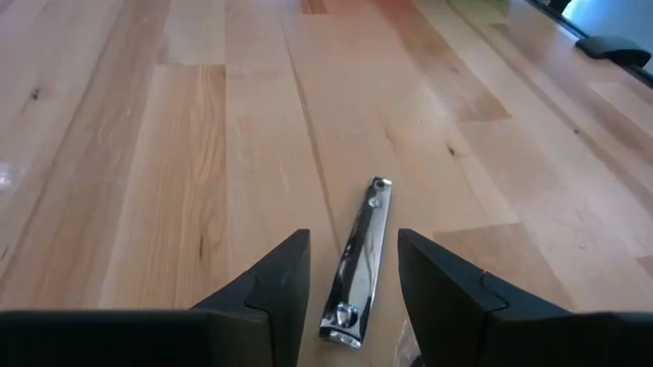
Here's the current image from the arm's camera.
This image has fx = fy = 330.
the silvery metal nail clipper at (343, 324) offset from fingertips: left: 0.005 meters, down: 0.022 meters and back: 0.012 meters
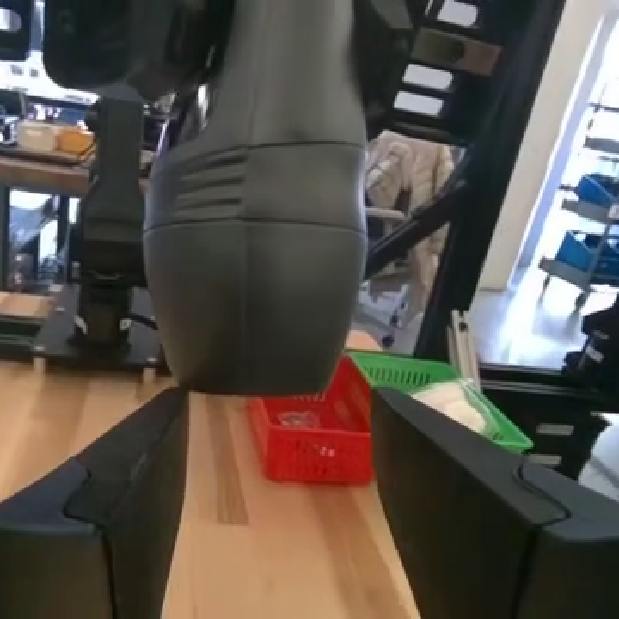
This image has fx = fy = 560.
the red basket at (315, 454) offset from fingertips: right: 0.050 meters, down: 0.195 meters and forward: 0.274 meters
